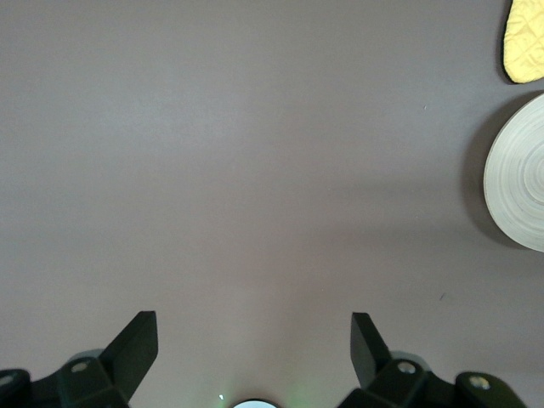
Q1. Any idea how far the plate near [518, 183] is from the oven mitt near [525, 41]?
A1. about 24 cm

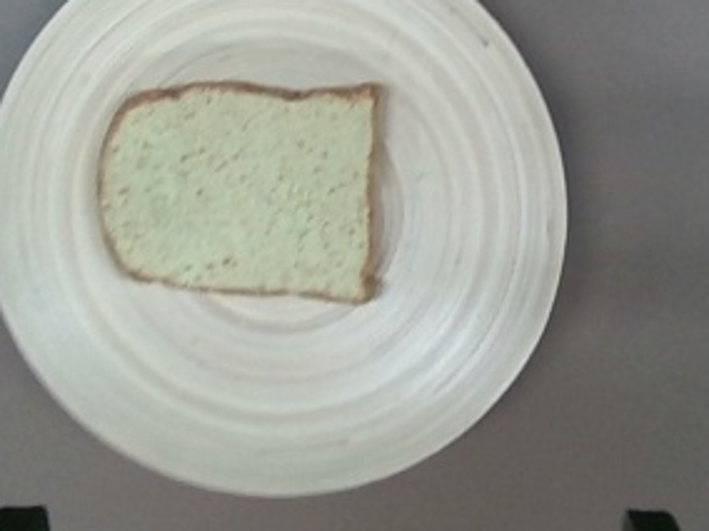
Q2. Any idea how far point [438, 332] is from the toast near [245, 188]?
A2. about 13 cm

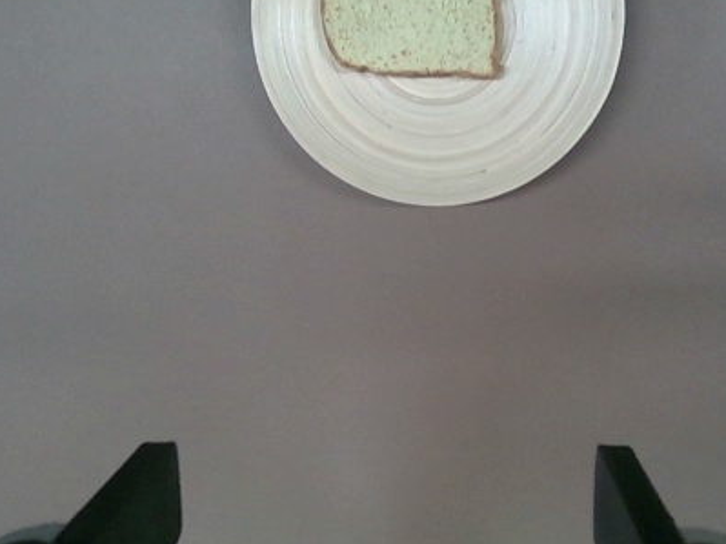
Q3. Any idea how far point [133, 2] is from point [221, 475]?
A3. about 45 cm

